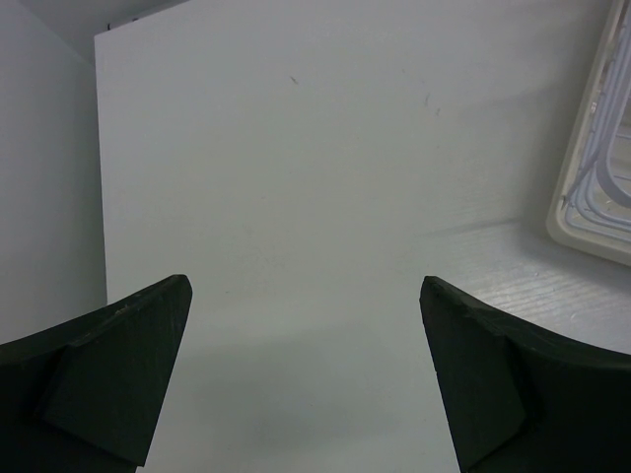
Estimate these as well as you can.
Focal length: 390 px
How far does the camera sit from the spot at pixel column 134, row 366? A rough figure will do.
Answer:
11 cm
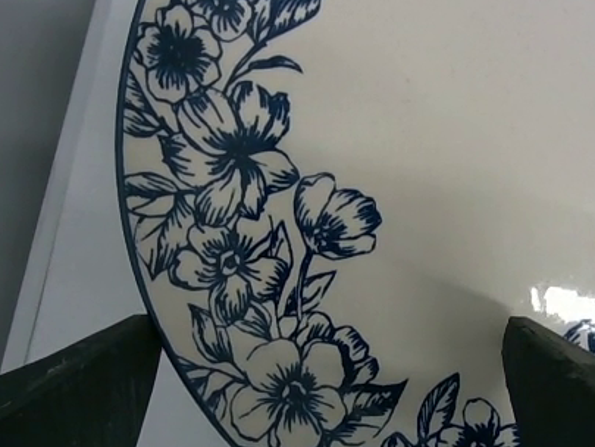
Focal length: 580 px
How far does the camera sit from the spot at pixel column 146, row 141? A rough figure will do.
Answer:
15 cm
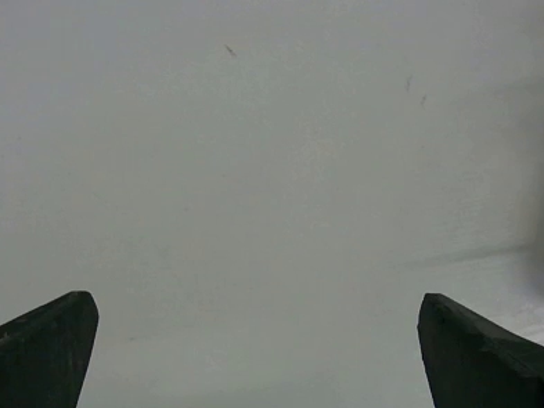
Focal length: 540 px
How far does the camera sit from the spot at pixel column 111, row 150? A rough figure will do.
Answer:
40 cm
